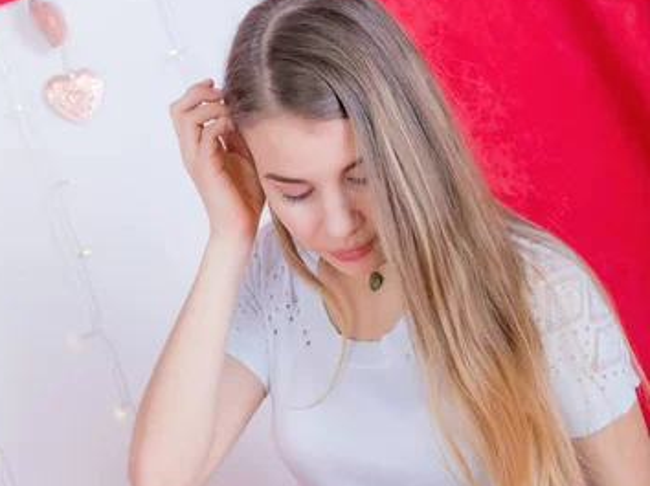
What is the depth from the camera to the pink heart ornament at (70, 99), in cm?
224.6
